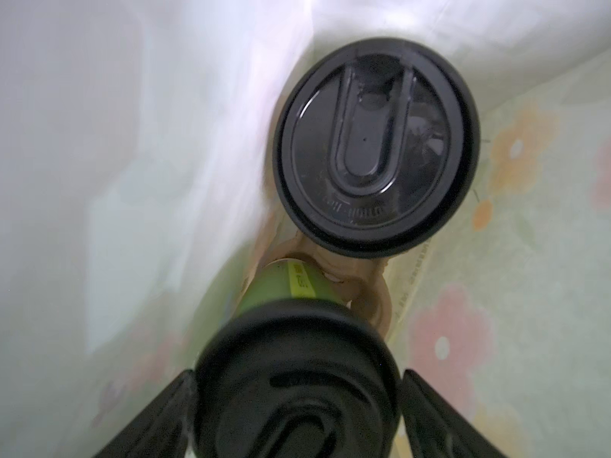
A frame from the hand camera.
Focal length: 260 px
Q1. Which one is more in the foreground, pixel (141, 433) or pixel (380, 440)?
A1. pixel (141, 433)

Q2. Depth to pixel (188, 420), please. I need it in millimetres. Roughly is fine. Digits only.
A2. 81

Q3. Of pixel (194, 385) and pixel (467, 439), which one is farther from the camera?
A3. pixel (194, 385)

